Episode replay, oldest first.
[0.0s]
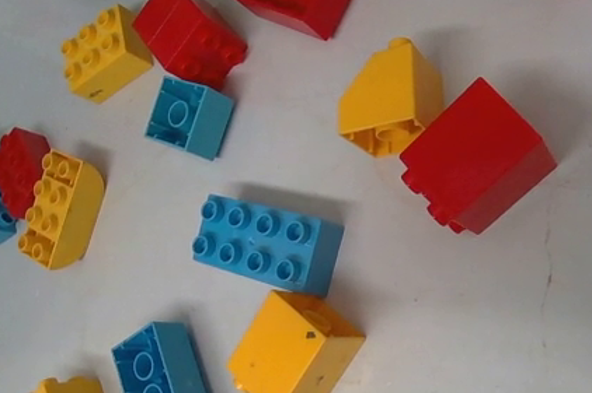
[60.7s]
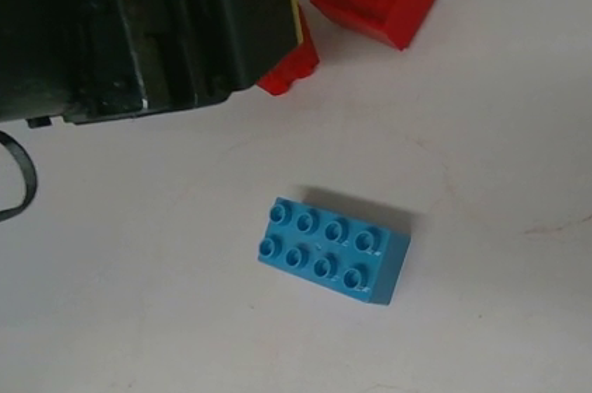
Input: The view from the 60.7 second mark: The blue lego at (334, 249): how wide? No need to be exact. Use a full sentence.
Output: For the blue lego at (334, 249), the width is 3 cm.
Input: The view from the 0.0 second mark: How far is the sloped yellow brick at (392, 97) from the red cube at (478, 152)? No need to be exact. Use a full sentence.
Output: Between the sloped yellow brick at (392, 97) and the red cube at (478, 152), the distance is 4 cm.
